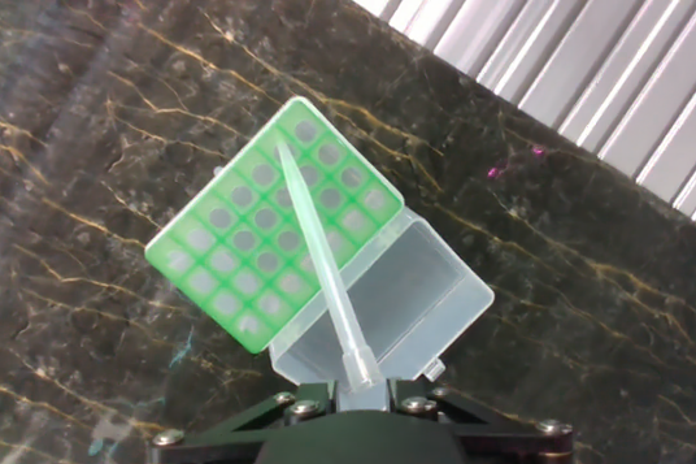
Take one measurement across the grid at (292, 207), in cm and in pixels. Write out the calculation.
True size: about 12.3 cm
Endpoints: (197, 303), (352, 147)
Size in the image = sqrt((352 - 197)^2 + (303 - 147)^2) = 220 px
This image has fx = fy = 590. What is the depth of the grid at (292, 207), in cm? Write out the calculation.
Depth = focal length * true size / size in the image = 590 * 12.3 / 220 = 33.0 cm
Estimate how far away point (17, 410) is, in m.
0.46
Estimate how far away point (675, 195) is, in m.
0.49
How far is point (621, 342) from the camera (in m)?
0.50
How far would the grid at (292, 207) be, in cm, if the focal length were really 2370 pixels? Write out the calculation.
Depth = focal length * true size / size in the image = 2370 * 12.3 / 220 = 132.5 cm
